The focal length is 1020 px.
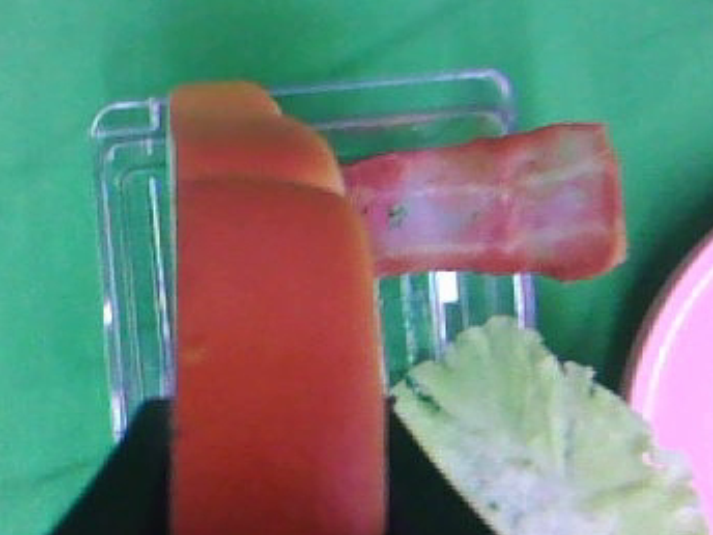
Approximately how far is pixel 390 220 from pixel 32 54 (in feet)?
0.45

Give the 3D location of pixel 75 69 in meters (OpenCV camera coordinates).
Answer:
(-0.096, -0.068, 0.341)

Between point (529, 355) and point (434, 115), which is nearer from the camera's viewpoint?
point (529, 355)

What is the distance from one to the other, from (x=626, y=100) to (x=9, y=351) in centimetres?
23.8

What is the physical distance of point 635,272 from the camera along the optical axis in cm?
38.7

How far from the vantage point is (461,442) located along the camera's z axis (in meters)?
0.35

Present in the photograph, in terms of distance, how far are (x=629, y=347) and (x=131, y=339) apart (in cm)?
18.1

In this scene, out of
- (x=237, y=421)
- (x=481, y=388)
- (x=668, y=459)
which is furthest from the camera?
(x=481, y=388)

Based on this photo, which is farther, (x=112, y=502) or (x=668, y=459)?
(x=668, y=459)

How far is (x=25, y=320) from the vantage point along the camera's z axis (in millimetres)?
345

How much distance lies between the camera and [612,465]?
12.37 inches

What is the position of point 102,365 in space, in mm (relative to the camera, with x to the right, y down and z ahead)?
(-88, 34, 352)

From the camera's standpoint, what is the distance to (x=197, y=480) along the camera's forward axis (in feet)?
0.27

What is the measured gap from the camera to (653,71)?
0.38 meters

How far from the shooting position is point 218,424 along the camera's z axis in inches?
3.21

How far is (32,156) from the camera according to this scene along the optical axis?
13.43 inches

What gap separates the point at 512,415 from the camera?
13.13 inches

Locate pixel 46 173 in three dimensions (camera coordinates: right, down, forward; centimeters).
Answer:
(-10.6, -3.2, 34.3)

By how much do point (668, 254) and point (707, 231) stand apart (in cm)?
1.7

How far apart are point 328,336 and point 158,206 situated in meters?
0.28

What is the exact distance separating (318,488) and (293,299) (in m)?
0.01

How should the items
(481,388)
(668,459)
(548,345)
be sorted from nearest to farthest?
(668,459) < (481,388) < (548,345)

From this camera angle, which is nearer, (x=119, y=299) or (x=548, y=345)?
(x=119, y=299)
